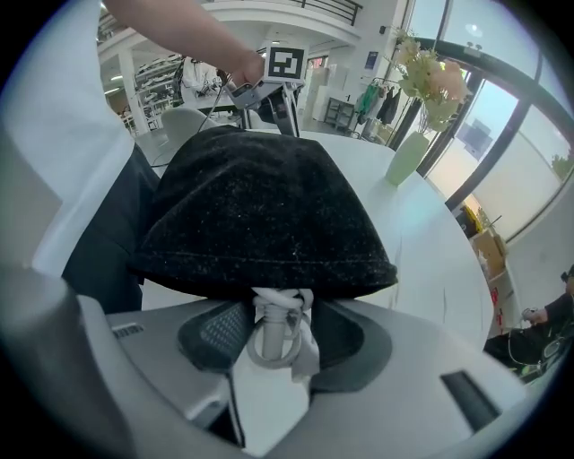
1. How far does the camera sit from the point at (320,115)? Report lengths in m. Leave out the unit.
3.09
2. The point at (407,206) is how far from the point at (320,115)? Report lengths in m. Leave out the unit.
4.22
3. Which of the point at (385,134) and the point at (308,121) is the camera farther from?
point at (308,121)
